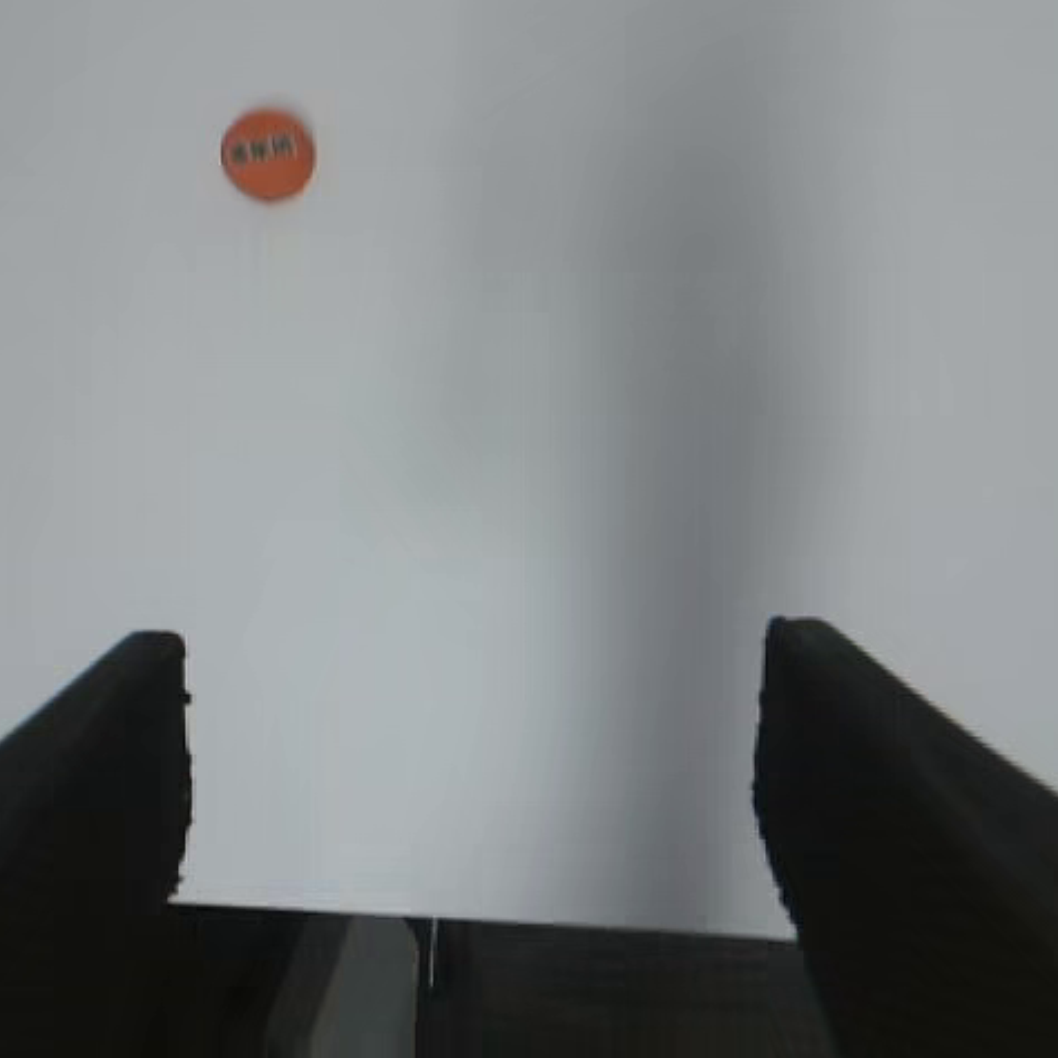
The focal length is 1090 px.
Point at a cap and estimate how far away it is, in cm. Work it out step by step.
Location: (271, 155)
Edge pixels: (268, 108), (268, 202)
Apparent size = 202 − 108 = 94 px
Actual size ≈ 3.3 cm
Depth = focal length × actual size ÷ apparent size = 1090 × 3.3 ÷ 94 = 38.3 cm
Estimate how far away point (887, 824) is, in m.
0.088
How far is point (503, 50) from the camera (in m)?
0.388
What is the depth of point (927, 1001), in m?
0.081
